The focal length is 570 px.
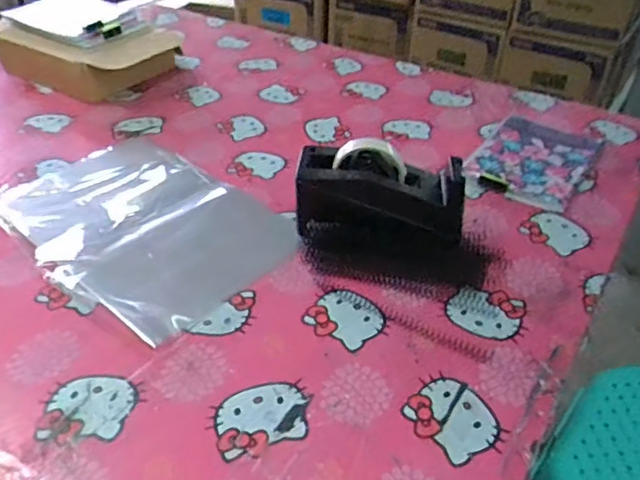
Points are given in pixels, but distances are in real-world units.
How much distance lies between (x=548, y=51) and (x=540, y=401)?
142.4 cm

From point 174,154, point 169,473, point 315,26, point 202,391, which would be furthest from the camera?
point 315,26

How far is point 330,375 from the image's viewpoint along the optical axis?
1.822ft

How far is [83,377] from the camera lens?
552 millimetres

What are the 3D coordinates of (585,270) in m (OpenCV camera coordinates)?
(0.310, 0.036, 0.666)

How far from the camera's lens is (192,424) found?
20.19 inches

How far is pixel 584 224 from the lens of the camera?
0.73 m

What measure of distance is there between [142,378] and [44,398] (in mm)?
89

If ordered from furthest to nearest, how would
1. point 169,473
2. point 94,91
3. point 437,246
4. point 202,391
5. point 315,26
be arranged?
point 315,26 > point 94,91 > point 437,246 > point 202,391 > point 169,473

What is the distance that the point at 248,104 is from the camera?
3.341 ft

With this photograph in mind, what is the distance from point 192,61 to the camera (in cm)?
114.1

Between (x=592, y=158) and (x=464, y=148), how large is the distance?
0.649 feet

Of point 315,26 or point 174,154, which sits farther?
point 315,26

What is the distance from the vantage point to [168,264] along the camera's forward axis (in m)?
0.67

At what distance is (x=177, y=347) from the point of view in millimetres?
581

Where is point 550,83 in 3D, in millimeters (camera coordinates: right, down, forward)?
(695, -473, 1718)

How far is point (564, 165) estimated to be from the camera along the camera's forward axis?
83.4 centimetres

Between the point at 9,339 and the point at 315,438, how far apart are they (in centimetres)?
33.4

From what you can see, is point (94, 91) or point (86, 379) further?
point (94, 91)

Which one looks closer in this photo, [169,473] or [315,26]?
[169,473]

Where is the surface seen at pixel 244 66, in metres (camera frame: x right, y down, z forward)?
(-0.151, -0.347, 1.140)

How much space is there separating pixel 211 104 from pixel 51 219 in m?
0.38

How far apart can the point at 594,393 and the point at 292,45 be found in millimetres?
888
